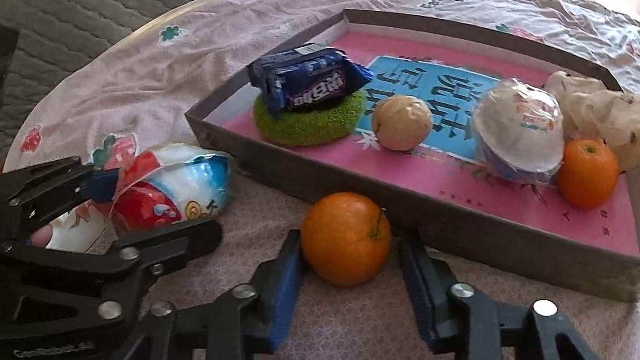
Question: If a point cloud filter discards everything beyond a cutoff distance, which of the loose orange at (346, 236) or the blue cookie pack could survive while the other is cut?
Answer: the loose orange

Question: Hauling the white wrapped snack over to the peeled fruit at (402, 123), which side of the white wrapped snack is the trailing side, right or left?
Answer: right

Question: If a cord tied at the lens exactly reached the green scrubber, would it be too short for the loose orange at (346, 236)?
Answer: no

Question: If the image were flipped top-to-bottom, would the green scrubber lie to the left or right of the white wrapped snack?
Answer: left

Question: Of the statements the white wrapped snack is nearer or the blue cookie pack is nearer, regarding closeness to the lens, which one holds?
Answer: the white wrapped snack is nearer

